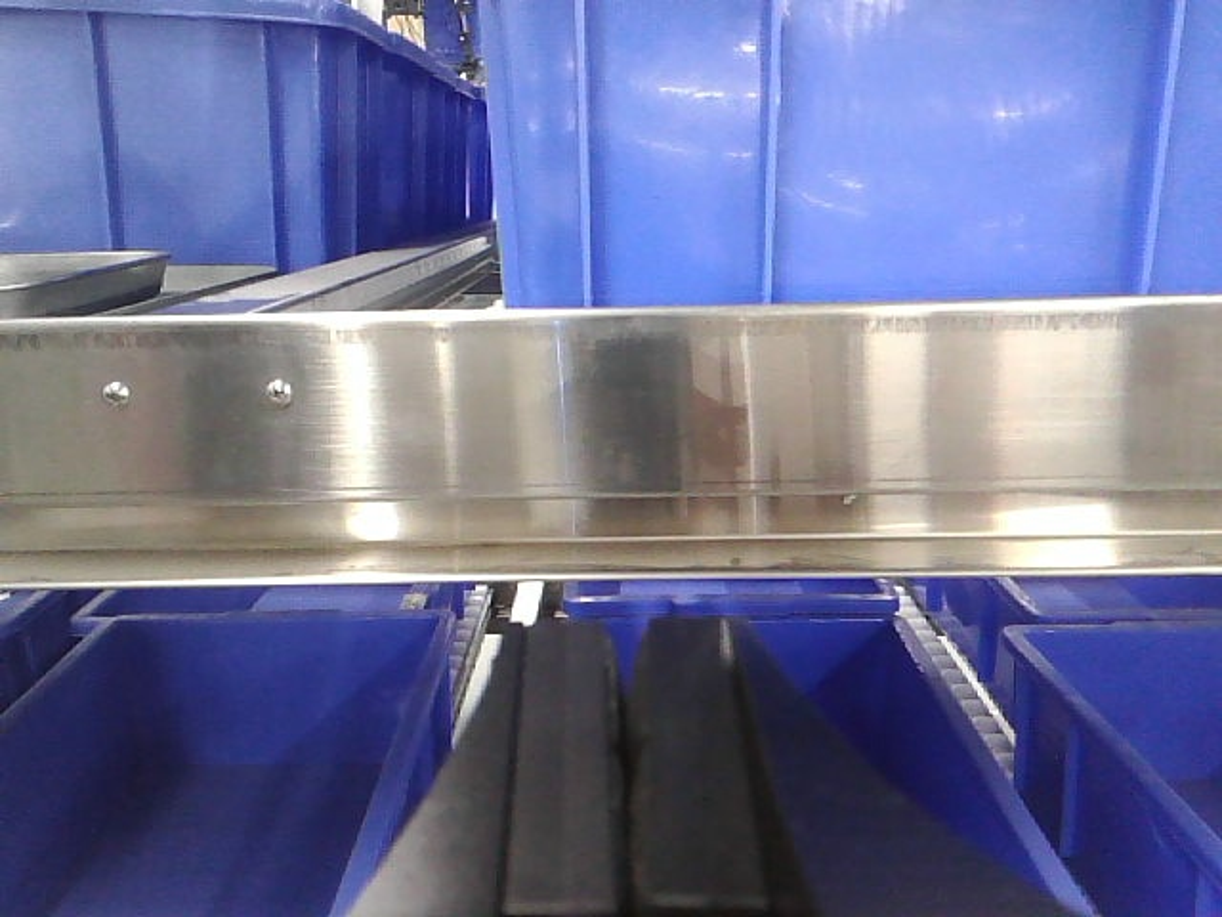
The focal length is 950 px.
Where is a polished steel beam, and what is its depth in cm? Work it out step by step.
Location: (974, 438)
Endpoints: (609, 310), (612, 574)
Apparent span = sqrt((612 - 609)^2 + (574 - 310)^2) = 264 px
True span ≈ 9.6 cm
Depth = focal length * true span / apparent span = 950 * 9.6 / 264 = 34.5 cm
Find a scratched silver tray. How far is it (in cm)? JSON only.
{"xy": [117, 277], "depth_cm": 47.3}
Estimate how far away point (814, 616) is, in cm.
94.8
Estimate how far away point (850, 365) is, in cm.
32.5
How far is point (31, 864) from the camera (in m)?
0.797
